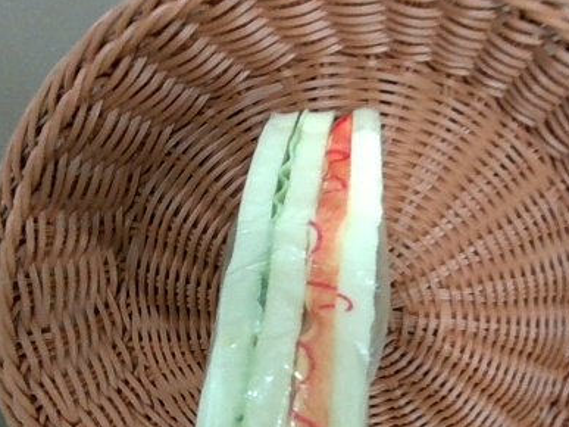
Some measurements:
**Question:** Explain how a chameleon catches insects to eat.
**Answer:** It shoots out its long, sticky tongue to grab them.

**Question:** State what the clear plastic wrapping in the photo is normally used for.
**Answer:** Keeping food fresh and clean

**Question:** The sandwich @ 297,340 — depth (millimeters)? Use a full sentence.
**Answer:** As far as I can tell, the sandwich @ 297,340 is 173 mm from the camera.

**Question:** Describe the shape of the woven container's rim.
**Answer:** Round and curved

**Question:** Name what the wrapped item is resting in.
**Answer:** A brown woven basket

